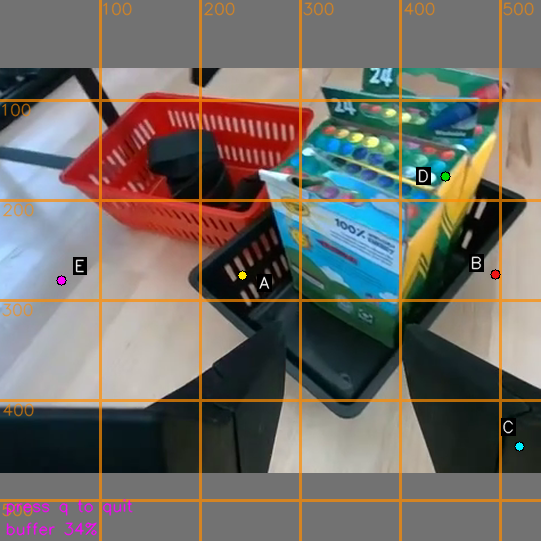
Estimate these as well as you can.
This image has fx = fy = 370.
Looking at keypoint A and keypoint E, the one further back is keypoint E.
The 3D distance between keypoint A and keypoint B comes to 16.4 cm.
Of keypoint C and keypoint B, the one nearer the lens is keypoint C.
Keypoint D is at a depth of 14.2 cm.
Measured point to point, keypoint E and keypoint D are 27.7 cm apart.
